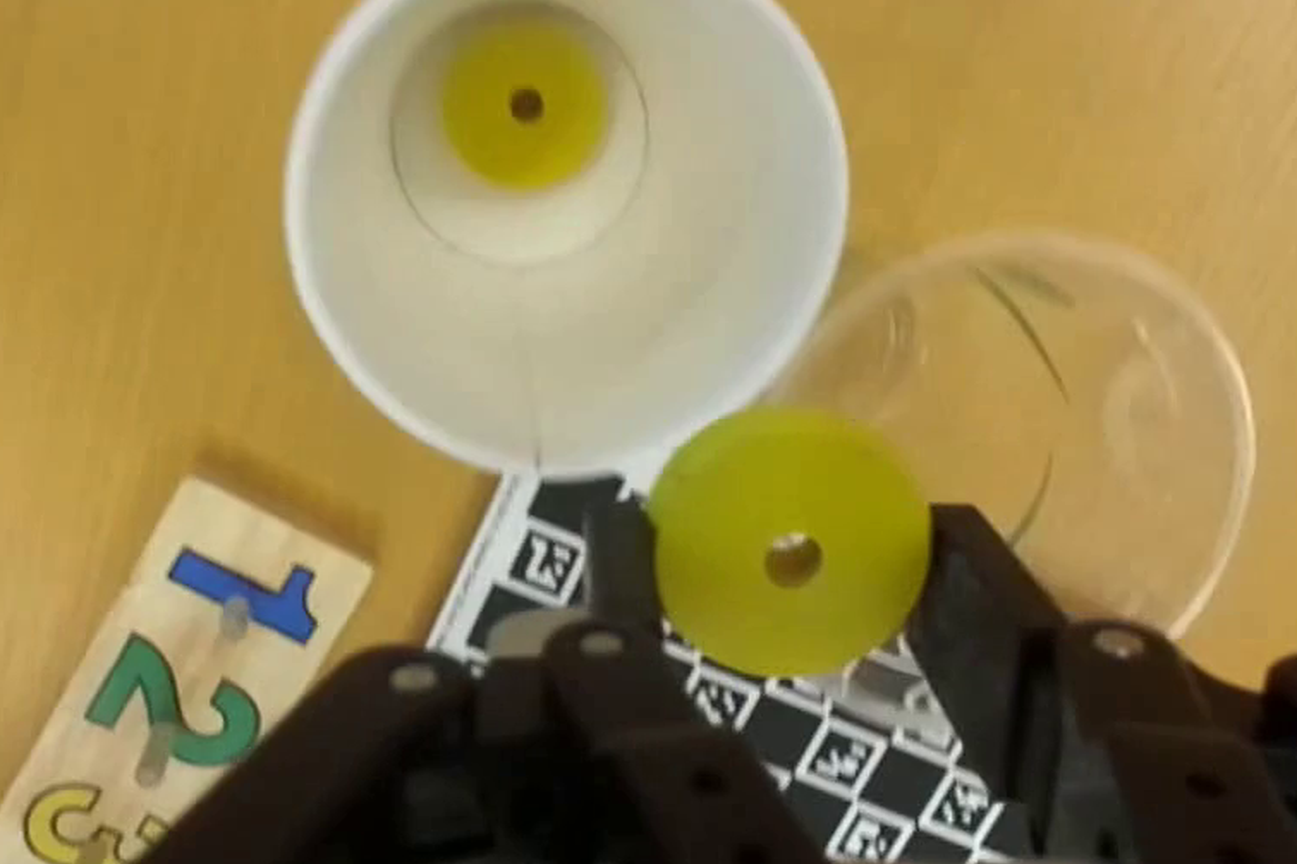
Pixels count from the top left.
Suppose the image were accidentally flipped horizontally. Would the round yellow block at [785, 505] then show up to the right or left of the white cup?
left

Suppose a depth-based mist overlay is applied to the picture. Which of the white cup or the round yellow block at [785, 505] would be hidden more by the mist?
the white cup

If the round yellow block at [785, 505] were nudged slightly rightward in the image, would it get farther sideways from the white cup?
yes

If the round yellow block at [785, 505] were put where the white cup is and the white cup where the round yellow block at [785, 505] is, would the white cup be moving away from the camera?
no

